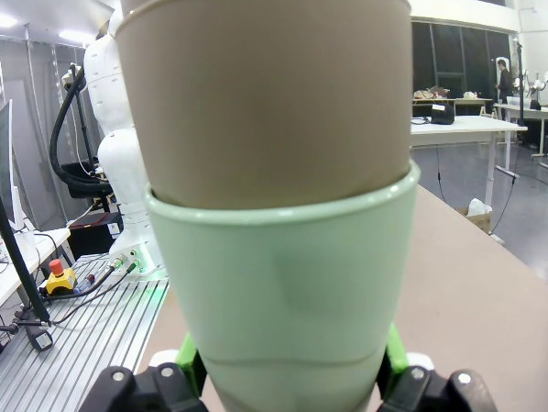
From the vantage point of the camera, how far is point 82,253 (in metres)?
2.132

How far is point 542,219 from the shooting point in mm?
2241

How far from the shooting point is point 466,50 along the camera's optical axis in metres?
5.733

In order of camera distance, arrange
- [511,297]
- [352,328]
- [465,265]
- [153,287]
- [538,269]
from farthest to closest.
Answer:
[538,269] > [153,287] > [465,265] > [511,297] > [352,328]

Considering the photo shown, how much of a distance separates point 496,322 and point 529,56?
24.107 ft

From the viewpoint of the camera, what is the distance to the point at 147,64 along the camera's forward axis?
59 mm

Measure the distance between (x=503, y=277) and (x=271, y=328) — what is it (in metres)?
0.502

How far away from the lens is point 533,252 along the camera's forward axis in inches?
73.12

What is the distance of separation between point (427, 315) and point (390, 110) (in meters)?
0.400

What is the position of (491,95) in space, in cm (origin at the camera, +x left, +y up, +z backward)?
(-482.4, 248.9, -588.5)

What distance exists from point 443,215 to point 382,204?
0.677 m

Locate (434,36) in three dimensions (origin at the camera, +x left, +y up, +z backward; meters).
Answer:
(-3.359, 3.576, -5.663)

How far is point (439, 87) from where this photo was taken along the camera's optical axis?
5991mm

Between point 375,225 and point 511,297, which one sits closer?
point 375,225

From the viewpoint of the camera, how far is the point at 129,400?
8.0 cm

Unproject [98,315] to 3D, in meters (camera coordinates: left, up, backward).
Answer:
(0.433, -0.265, -0.697)

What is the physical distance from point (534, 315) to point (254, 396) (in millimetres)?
437

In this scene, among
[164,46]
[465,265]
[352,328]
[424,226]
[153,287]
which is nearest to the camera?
[164,46]

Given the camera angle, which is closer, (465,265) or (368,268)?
(368,268)

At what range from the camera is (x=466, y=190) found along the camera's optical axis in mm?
3031

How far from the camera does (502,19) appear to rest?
16.903ft

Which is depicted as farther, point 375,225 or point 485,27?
point 485,27

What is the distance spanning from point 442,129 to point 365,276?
78.65 inches
